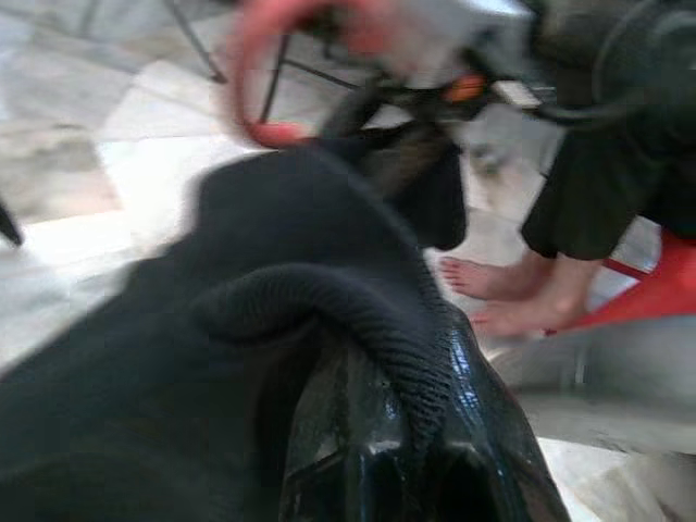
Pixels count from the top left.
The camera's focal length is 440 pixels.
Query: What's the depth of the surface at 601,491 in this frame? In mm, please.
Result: 849 millimeters.
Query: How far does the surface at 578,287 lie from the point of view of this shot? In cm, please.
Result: 84.9 centimeters.
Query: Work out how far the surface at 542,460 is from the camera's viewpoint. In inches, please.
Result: 2.5 inches.
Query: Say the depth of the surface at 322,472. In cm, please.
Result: 5.8 centimeters.
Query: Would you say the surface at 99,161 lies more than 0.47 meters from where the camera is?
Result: Yes.
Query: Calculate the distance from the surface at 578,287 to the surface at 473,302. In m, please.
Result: 0.261 meters.
